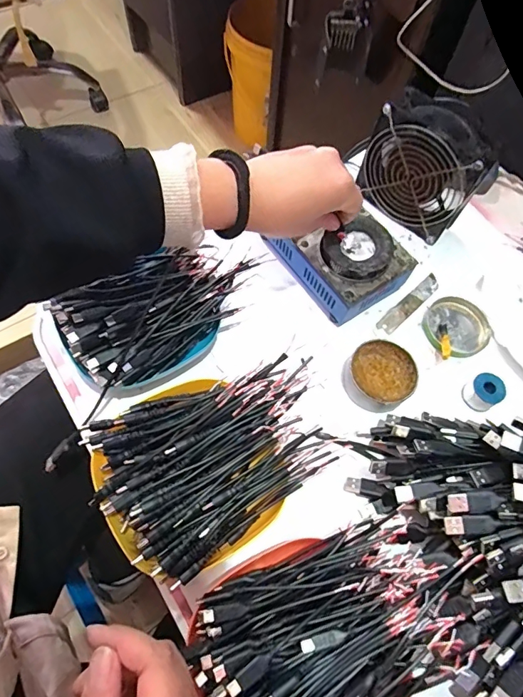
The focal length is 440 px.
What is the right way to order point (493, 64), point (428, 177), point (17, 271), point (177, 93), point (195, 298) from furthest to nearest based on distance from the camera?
1. point (177, 93)
2. point (493, 64)
3. point (428, 177)
4. point (195, 298)
5. point (17, 271)

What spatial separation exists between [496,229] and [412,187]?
0.435 feet

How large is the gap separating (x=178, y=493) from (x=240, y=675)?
11.8cm

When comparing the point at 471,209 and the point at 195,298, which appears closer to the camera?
the point at 195,298

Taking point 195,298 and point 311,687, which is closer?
point 311,687

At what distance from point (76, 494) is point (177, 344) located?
0.20 meters

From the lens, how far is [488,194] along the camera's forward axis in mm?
548

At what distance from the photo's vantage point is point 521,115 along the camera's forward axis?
523mm

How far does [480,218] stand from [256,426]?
0.39 meters

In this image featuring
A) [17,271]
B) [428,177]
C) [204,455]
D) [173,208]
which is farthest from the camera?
[428,177]

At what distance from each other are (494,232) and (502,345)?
159 millimetres

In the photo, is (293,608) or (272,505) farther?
(272,505)

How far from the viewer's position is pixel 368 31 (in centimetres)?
64.4

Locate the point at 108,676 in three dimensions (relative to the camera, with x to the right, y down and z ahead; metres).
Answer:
(-0.077, 0.164, 0.220)

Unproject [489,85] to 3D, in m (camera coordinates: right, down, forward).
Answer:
(0.279, -0.322, 0.537)

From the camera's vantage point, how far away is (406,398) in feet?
1.35

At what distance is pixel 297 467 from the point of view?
0.35 metres

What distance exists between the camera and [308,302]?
45.4cm

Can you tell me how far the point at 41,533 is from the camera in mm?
439

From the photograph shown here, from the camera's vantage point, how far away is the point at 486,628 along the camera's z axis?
11.54 inches

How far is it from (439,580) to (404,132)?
1.316 feet

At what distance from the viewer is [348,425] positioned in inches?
15.97

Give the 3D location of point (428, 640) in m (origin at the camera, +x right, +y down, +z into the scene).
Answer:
(0.112, 0.195, 0.294)
